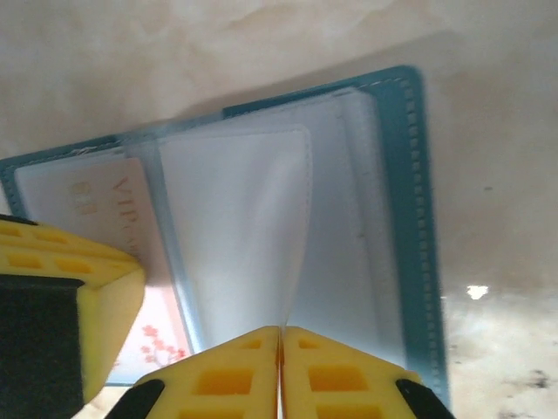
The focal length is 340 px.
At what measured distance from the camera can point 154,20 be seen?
0.11m

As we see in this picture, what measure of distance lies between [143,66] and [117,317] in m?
0.08

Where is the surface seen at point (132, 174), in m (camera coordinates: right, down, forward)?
(-0.053, -0.014, 0.123)

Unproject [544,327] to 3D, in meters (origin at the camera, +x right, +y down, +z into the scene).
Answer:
(0.084, 0.036, 0.107)

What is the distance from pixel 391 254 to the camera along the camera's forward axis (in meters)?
0.11

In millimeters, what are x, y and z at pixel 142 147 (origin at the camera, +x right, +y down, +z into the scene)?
(-48, -23, 121)

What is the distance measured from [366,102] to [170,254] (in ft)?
0.28

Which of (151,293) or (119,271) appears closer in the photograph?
(119,271)

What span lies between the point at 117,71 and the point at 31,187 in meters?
0.06

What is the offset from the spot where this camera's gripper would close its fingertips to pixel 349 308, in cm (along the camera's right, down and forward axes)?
(2.4, -0.2, 2.5)

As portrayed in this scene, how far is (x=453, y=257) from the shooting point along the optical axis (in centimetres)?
10.8

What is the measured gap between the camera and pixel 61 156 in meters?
0.13

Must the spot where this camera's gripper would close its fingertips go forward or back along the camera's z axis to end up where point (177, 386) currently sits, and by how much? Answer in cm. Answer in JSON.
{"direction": "back", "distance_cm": 3.1}

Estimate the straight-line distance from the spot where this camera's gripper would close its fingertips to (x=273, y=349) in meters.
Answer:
0.02

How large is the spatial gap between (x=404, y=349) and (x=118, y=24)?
148mm

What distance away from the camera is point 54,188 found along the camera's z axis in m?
0.13

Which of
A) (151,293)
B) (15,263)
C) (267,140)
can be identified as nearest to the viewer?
(15,263)

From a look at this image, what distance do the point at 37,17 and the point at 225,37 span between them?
0.07 m

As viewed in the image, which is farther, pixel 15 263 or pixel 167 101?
pixel 167 101

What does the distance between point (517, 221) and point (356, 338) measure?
0.06m

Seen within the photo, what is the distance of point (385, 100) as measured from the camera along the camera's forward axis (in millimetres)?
101

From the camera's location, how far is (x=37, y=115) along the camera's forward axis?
12.9 centimetres

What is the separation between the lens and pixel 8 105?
0.13 meters

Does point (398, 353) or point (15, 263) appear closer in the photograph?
point (15, 263)

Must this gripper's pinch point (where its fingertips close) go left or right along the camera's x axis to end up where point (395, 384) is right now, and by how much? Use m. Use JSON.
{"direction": "right", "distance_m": 0.020}

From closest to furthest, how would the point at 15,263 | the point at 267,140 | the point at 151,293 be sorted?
the point at 15,263
the point at 267,140
the point at 151,293

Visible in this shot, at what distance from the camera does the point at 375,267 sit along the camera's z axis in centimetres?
11.3
